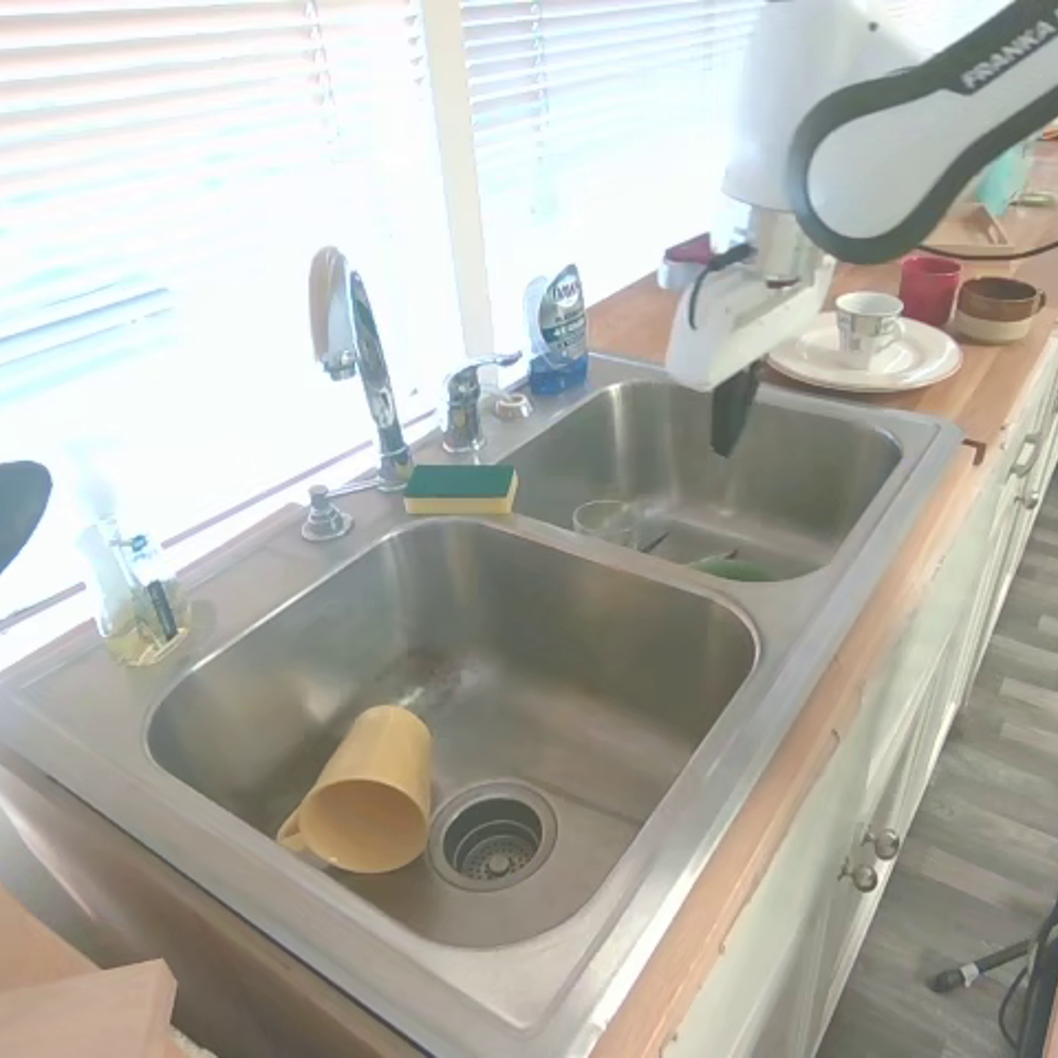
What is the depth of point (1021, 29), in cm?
43.7
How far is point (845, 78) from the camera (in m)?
0.563
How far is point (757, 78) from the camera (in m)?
0.573
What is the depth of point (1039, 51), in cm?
43.8
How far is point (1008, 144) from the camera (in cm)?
46.3
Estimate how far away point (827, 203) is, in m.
0.503
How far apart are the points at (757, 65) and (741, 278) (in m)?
0.138
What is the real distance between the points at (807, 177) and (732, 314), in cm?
13.8
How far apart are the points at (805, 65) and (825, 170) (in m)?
0.110
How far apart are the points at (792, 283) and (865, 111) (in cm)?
18.9
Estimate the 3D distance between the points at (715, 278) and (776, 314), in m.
0.099
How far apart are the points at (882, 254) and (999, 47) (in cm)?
11.7
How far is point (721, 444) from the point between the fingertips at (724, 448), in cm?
1.3
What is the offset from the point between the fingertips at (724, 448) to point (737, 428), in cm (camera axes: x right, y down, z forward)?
0.9, -1.5, -2.4
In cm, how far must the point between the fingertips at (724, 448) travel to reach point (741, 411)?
4.5
